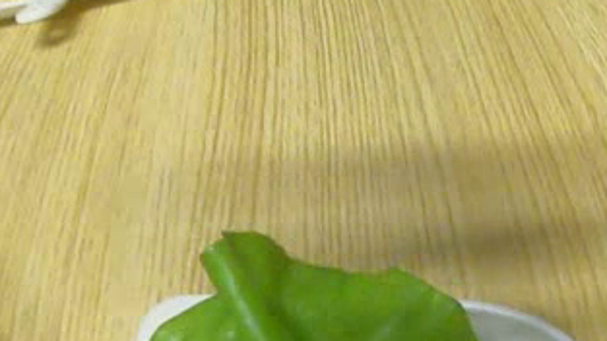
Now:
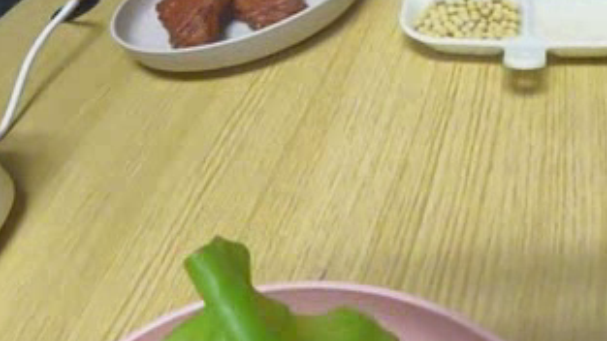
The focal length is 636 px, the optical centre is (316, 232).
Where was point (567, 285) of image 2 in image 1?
[42, 238]
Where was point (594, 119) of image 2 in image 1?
[111, 56]
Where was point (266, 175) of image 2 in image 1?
out of view
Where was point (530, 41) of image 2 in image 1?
out of view
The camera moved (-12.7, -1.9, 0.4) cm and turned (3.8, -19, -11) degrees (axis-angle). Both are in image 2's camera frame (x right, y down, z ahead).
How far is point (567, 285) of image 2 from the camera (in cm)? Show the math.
Same point in image 1: (42, 238)
Lens distortion: too large to triangulate
Depth ≈ 24.3 cm
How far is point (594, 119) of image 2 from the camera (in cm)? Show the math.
Same point in image 1: (111, 56)
Lens distortion: too large to triangulate
Depth ≈ 30.1 cm
